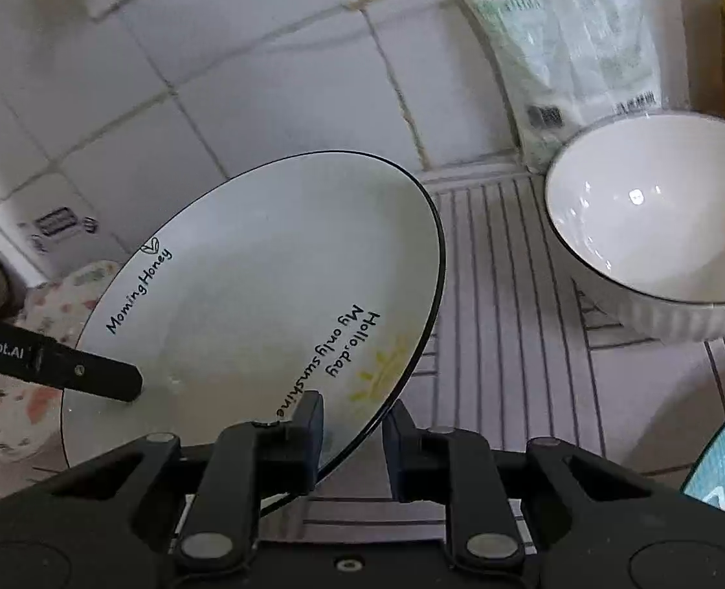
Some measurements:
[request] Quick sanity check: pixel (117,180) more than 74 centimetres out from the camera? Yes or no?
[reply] no
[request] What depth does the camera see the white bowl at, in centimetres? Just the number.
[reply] 20.0
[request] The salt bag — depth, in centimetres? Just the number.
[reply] 21.4
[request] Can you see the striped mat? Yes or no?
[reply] yes
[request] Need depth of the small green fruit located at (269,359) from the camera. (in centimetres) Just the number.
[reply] not visible
